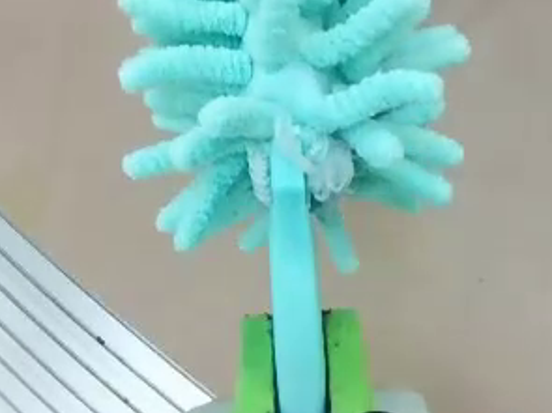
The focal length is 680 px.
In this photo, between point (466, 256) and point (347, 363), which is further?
point (466, 256)

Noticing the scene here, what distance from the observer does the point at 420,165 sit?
15.4cm

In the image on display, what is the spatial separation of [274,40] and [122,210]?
42.5 cm

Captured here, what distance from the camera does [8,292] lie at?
576 mm

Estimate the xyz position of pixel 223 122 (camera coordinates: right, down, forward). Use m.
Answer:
(-0.010, -0.017, 0.136)

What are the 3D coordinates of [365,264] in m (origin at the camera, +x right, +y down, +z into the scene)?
(0.064, 0.042, 0.484)

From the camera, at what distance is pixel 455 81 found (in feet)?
1.55

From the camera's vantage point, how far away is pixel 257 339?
135 mm

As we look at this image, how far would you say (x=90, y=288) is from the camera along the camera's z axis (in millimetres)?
544

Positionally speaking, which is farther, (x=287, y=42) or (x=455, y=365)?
(x=455, y=365)

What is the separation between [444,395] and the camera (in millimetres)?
462

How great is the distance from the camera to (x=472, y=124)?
0.47 meters

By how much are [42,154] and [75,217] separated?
0.07 metres

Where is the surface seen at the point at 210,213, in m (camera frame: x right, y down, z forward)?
(-0.015, 0.002, 0.156)

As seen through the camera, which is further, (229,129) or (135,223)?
(135,223)

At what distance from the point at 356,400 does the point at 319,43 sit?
71 millimetres

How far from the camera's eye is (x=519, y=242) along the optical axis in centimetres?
45.5

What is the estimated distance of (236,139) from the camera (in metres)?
0.14

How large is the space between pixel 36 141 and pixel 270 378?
0.50 meters

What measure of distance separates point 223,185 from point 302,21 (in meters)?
0.04

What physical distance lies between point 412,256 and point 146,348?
0.22 metres
